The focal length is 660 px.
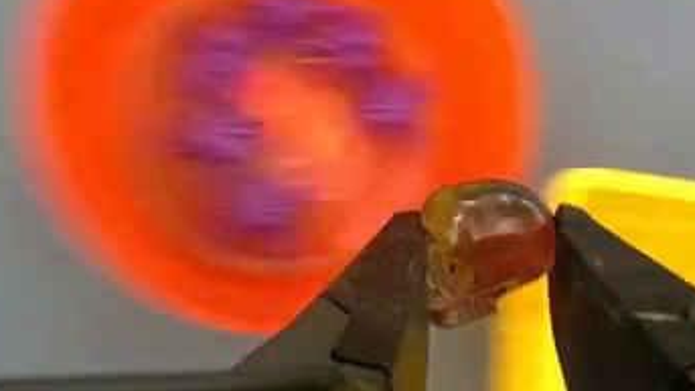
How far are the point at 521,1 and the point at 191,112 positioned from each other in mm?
117

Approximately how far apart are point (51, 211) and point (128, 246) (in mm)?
42

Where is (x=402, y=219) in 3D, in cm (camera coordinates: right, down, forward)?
(0.9, 0.4, 10.3)

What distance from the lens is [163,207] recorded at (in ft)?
0.607

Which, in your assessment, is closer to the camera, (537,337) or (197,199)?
(537,337)

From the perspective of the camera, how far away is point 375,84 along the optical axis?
0.654 ft

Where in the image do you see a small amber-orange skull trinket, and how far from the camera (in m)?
[485,250], 0.097 m

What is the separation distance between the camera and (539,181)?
0.699ft

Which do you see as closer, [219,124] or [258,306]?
[258,306]

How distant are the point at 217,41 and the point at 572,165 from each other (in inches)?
4.76

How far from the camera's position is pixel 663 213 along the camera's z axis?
0.584 feet

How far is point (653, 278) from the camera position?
0.251ft

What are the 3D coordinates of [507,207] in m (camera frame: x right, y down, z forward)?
(0.024, 0.002, 0.097)

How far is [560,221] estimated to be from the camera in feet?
0.320

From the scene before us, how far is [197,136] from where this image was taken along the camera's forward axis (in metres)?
0.188

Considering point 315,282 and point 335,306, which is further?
point 315,282

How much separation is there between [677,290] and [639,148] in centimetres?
16.7

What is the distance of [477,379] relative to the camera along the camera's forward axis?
0.202m
